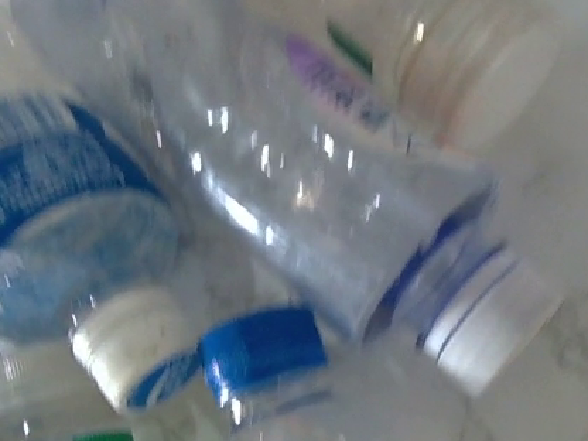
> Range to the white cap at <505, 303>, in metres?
That's 0.121 metres.
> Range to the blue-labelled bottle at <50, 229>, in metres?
That's 0.140 metres.
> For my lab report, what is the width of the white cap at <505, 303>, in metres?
Just about 0.018 metres.
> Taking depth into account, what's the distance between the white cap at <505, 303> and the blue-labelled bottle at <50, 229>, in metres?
0.113 metres
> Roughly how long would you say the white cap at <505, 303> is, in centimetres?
Roughly 3.1 centimetres.
